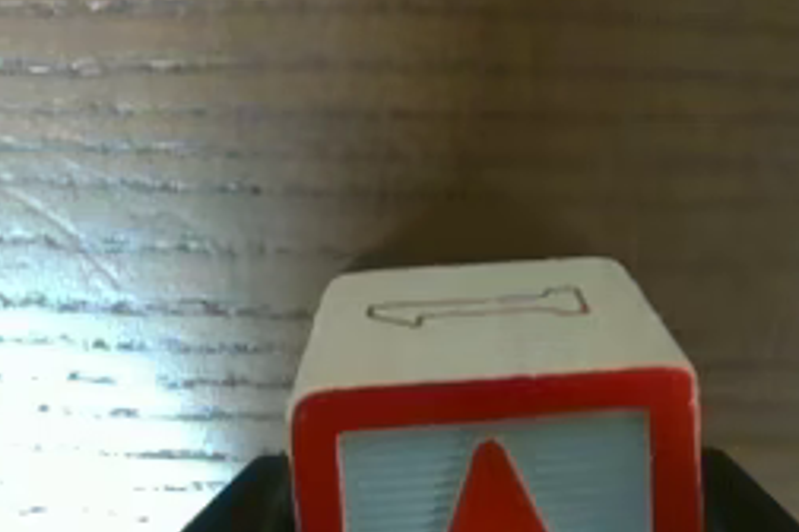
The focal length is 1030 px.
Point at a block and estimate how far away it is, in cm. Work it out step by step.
Pixel: (496, 381)
Edges: (295, 512), (700, 489)
Apparent size = sqrt((700 - 295)**2 + (512 - 489)**2) = 406 px
Physical size ~ 3.0 cm
Depth = focal length * physical size / apparent size = 1030 * 3.0 / 406 = 7.6 cm
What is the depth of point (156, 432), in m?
0.104
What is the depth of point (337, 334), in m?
0.086
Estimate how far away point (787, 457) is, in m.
0.107
